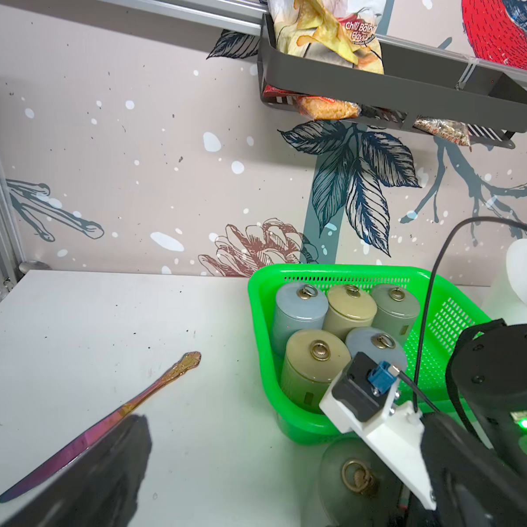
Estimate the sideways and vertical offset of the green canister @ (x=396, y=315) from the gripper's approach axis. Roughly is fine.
0.17 m to the right, 0.19 m down
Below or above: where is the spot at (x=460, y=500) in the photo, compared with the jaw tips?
below
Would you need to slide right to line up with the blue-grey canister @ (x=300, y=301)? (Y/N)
Y
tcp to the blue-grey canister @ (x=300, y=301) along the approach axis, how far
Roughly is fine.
0.29 m
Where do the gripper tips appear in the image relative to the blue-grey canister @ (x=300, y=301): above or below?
below
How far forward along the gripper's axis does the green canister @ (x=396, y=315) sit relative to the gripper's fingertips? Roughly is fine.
0.31 m
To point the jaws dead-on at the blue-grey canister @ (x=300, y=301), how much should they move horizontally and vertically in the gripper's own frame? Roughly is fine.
0.02 m to the right, 0.16 m down
